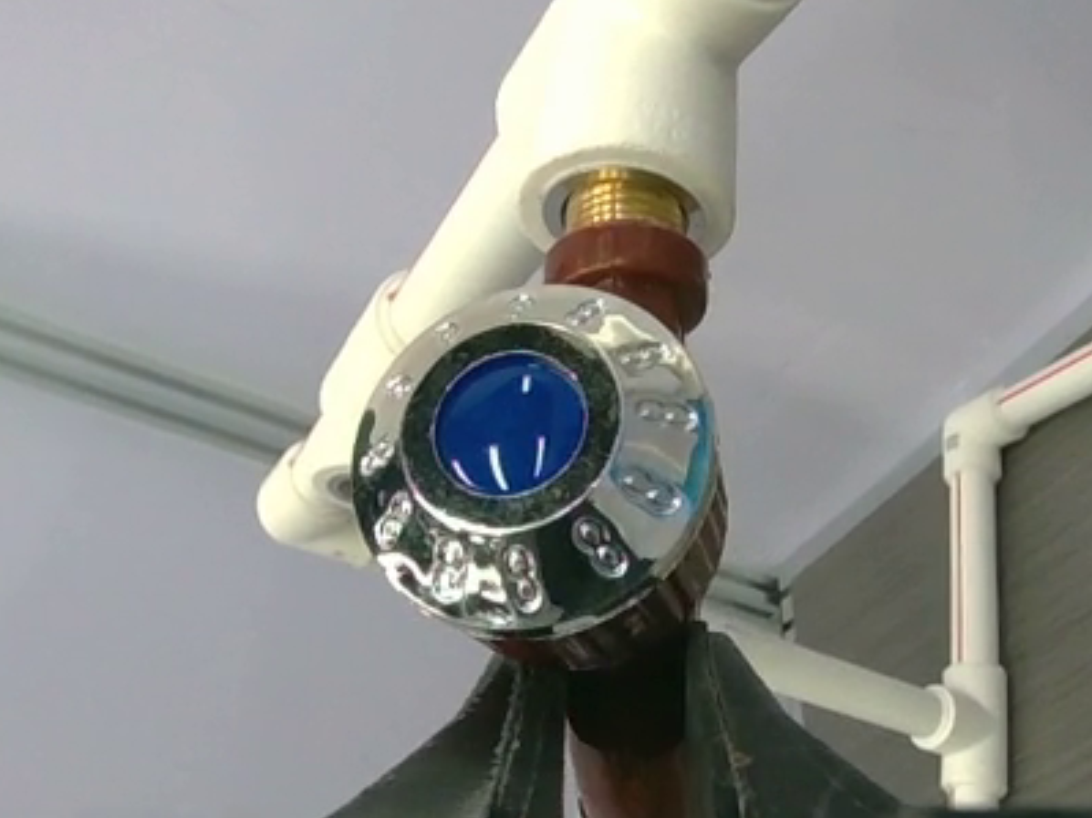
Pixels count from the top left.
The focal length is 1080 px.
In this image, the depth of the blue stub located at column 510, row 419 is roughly 113 mm.
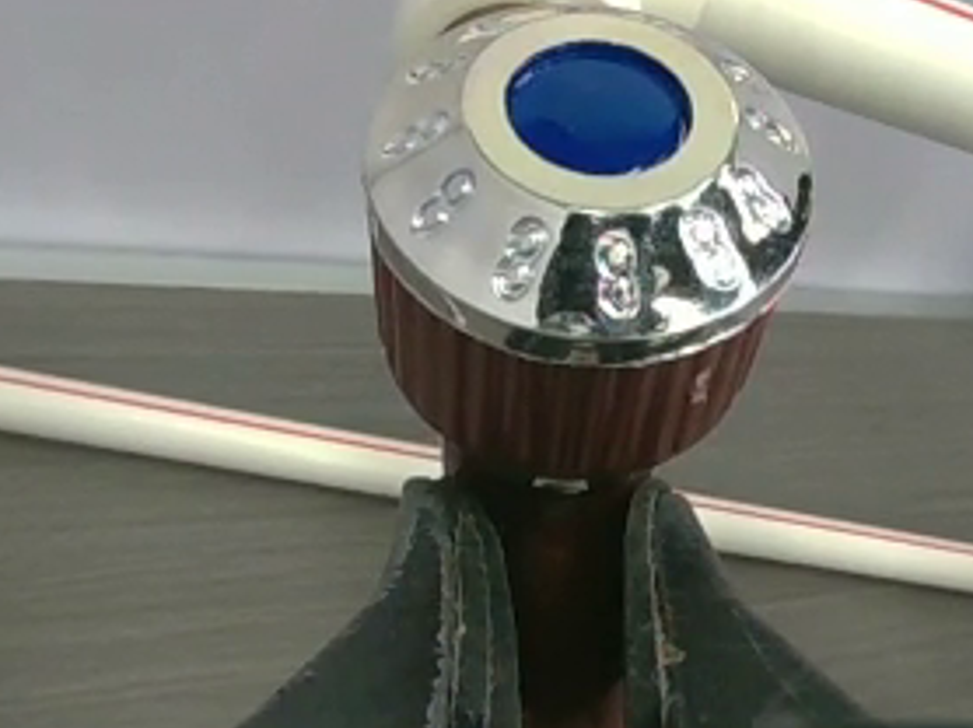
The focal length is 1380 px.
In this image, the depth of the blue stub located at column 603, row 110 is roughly 112 mm.
